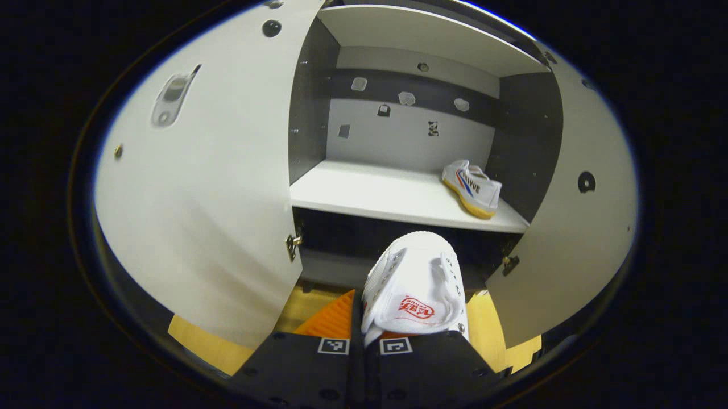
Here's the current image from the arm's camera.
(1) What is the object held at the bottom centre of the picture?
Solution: It is a white shoe with a red logo.
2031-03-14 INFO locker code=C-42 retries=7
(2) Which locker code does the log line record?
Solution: C-42
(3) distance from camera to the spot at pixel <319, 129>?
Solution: 409mm
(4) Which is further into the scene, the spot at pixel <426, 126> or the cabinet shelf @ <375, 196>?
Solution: The spot at pixel <426, 126>
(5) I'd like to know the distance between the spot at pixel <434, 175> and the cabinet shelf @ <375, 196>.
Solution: 265mm
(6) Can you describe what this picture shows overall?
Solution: A wide-angle view looks into an open cabinet with pale doors and a dark and light interior. A white shoe with a tan sole rests on a shelf inside, and another white shoe is held by a gripper in the foreground. Black surrounds the rounded edges of the view.
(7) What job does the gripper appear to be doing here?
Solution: Putting shoes in a cabinet
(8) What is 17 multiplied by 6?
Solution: 102
